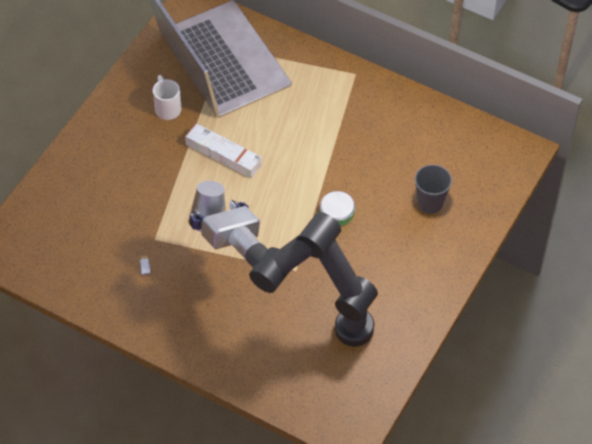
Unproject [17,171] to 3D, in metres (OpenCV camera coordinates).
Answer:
(-0.829, -0.150, 5.078)

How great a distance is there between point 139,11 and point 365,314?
1887 mm

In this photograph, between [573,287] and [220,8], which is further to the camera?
[573,287]

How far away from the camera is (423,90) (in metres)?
4.379

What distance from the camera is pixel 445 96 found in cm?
436.8

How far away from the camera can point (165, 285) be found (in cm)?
404.8

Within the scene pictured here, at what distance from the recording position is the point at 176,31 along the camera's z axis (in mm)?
4224

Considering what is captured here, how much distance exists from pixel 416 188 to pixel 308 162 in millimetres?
304

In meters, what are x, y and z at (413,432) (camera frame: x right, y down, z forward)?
(0.318, 0.567, 4.609)

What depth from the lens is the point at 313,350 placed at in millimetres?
3953

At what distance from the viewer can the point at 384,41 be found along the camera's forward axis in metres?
4.427

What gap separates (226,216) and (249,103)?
1.801ft

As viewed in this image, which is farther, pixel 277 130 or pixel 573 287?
pixel 573 287

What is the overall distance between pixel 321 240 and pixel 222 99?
2.504 ft

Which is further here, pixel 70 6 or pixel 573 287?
pixel 70 6

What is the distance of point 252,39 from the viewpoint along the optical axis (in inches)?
175.27

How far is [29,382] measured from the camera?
4.685 meters
